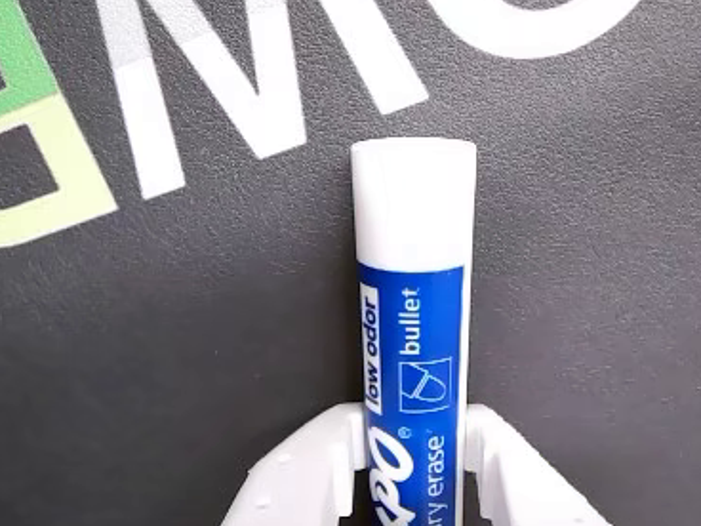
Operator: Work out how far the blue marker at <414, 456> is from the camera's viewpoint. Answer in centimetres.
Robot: 10.8 centimetres
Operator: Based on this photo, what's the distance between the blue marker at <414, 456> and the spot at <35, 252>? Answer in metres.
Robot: 0.076 metres
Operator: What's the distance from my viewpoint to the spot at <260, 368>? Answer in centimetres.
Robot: 12.4 centimetres
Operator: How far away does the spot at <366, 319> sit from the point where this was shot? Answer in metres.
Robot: 0.106 metres
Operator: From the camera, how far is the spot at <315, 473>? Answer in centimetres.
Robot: 10.2 centimetres
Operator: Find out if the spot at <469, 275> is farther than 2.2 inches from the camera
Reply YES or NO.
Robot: YES
